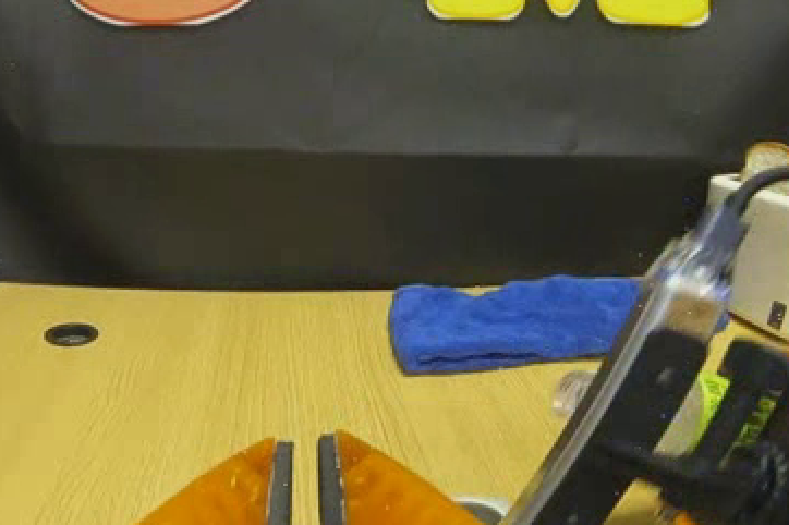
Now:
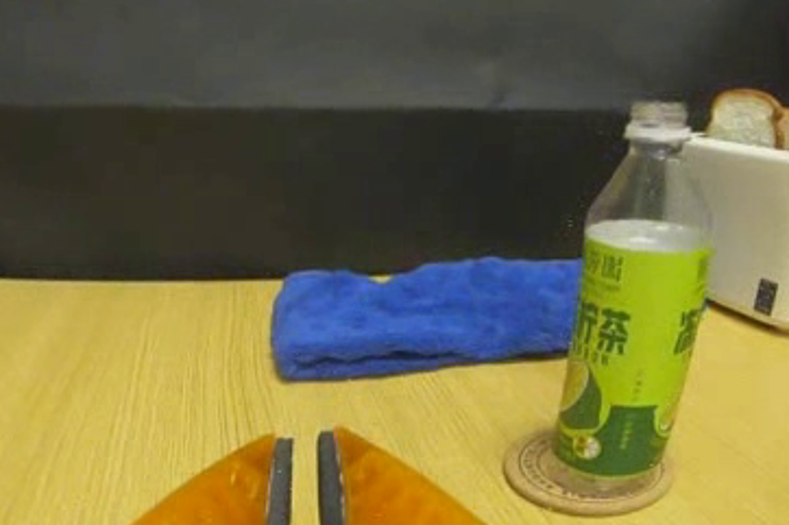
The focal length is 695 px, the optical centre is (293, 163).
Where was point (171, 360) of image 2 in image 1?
[318, 359]
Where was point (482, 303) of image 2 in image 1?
[554, 315]
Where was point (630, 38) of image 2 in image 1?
[683, 94]
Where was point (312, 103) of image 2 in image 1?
[421, 149]
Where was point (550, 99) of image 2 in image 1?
[614, 147]
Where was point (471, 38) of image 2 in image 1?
[551, 94]
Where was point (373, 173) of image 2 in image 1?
[469, 206]
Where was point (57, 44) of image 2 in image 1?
[205, 94]
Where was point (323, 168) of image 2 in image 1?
[428, 202]
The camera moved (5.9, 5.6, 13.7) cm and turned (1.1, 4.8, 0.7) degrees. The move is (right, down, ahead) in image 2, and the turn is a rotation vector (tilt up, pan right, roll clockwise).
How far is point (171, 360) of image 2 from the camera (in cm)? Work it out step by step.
Same point in image 1: (318, 359)
Lens distortion: too large to triangulate
Depth by eye ~ 45.7 cm
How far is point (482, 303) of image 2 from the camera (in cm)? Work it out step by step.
Same point in image 1: (554, 315)
Lens distortion: too large to triangulate
Depth by eye ~ 49.1 cm
